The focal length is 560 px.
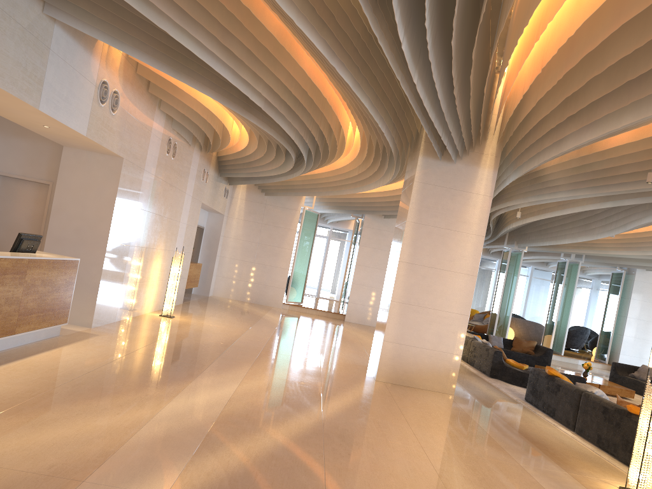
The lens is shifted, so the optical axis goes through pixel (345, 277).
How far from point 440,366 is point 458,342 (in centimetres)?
46

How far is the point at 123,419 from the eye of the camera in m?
4.68

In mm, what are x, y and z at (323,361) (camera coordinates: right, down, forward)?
(-367, 1428, 9503)

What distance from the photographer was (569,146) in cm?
673

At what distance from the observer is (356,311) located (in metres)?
18.3

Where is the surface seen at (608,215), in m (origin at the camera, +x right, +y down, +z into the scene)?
(5.50, -1.29, 11.82)

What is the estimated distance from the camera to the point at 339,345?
39.5 feet

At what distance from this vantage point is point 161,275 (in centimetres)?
1177

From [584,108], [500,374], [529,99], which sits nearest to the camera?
[584,108]

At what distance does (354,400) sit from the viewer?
277 inches

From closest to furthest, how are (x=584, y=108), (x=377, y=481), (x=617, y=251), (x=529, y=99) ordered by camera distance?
1. (x=377, y=481)
2. (x=584, y=108)
3. (x=529, y=99)
4. (x=617, y=251)

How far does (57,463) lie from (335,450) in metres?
2.22

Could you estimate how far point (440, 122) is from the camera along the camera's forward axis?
7140 mm

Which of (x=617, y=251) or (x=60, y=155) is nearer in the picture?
(x=60, y=155)

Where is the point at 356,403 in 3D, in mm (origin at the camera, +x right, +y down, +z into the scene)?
(130, 1544, 6870)

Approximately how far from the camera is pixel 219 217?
1770 cm

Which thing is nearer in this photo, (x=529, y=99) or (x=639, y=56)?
(x=639, y=56)

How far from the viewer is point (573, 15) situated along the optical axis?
491 cm

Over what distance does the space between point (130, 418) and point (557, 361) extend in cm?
1631

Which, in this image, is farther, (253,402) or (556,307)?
(556,307)

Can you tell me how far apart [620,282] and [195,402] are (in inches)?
685

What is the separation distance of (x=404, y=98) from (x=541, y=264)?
20170mm

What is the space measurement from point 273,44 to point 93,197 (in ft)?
12.7
